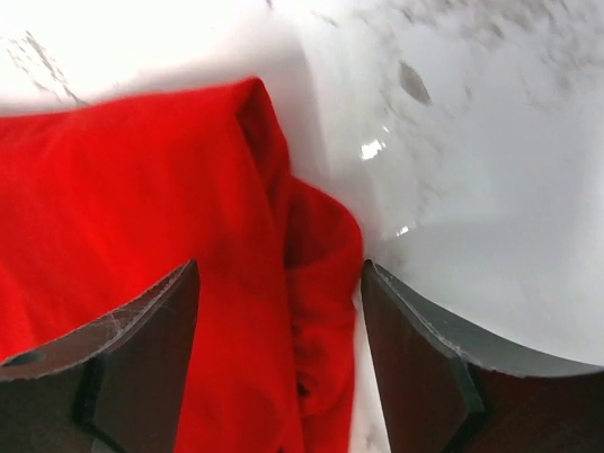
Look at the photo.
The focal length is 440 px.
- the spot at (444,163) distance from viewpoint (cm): 12.9
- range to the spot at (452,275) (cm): 14.0
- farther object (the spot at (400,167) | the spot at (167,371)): spot at (400,167)
